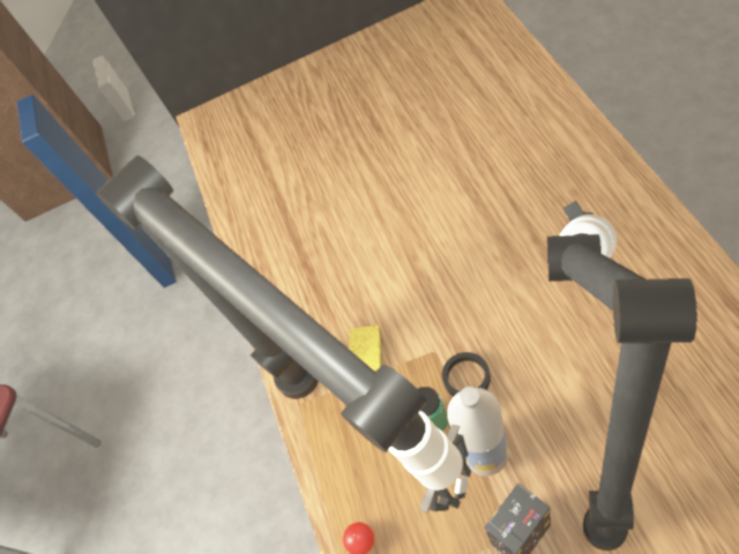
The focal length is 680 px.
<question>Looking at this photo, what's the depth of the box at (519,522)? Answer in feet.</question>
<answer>3.6 feet.</answer>
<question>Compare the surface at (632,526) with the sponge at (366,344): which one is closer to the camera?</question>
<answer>The surface at (632,526).</answer>
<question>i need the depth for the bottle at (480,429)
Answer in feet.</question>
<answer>3.6 feet.</answer>
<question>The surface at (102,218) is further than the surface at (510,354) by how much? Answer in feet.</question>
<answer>2.5 feet.</answer>
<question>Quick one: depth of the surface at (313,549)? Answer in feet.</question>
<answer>6.4 feet.</answer>
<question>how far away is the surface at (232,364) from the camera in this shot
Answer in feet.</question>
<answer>7.6 feet.</answer>
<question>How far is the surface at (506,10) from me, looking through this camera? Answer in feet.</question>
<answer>6.4 feet.</answer>
